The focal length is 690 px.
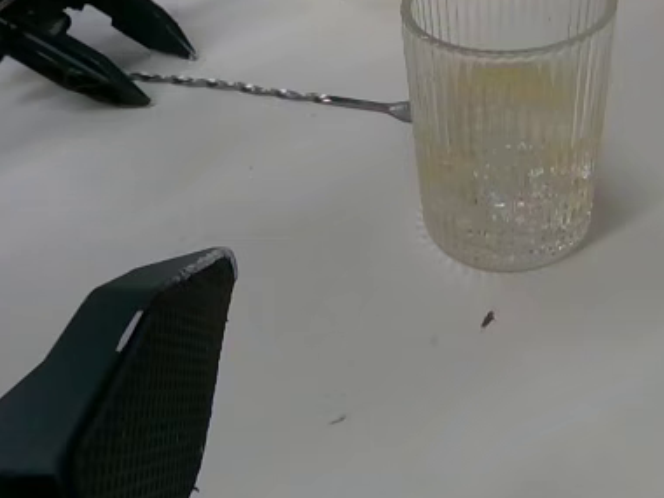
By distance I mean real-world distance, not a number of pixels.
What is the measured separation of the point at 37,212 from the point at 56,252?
3.1cm

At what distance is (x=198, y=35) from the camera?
408 mm

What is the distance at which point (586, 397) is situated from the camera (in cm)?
21.1

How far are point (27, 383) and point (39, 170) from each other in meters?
0.296

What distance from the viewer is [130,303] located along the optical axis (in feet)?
0.250

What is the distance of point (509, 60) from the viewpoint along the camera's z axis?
191mm

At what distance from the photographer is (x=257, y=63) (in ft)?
1.240

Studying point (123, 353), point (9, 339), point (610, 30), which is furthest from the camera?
point (9, 339)

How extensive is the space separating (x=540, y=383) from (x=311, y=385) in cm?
7.5

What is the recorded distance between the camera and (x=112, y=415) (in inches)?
2.61

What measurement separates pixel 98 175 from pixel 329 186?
4.35 inches

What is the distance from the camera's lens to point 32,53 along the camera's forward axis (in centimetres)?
36.1

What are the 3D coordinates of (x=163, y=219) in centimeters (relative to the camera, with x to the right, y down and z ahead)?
(-7.2, -1.3, 30.2)

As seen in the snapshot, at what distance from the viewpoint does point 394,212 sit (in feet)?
0.930

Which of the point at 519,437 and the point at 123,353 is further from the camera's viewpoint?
the point at 519,437

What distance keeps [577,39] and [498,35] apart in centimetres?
6.1

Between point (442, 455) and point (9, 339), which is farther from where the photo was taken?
point (9, 339)

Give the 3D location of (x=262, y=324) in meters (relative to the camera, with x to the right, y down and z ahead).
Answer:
(-0.024, 0.027, 0.254)

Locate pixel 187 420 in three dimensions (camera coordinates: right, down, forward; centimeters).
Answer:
(-1.7, 2.0, 8.5)

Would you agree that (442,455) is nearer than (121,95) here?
Yes

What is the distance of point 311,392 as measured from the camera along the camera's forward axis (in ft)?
0.755

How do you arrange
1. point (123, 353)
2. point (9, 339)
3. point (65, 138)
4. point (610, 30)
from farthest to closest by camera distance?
point (65, 138) > point (9, 339) > point (610, 30) > point (123, 353)

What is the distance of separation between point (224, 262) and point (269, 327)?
0.153 meters
